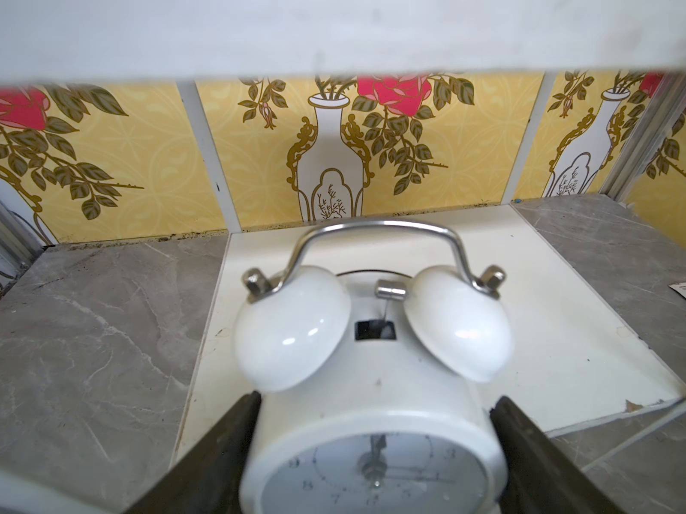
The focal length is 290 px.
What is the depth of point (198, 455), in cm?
6.7
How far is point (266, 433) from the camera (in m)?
0.069
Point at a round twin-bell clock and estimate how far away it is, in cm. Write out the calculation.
Pixel: (365, 352)
Edge pixels: (240, 366), (502, 366)
Size in the image = 502 - 240 = 262 px
Real size ≈ 6.8 cm
Depth = focal length · real size / size in the image = 290 · 6.8 / 262 = 7.5 cm
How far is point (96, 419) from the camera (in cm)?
30.0
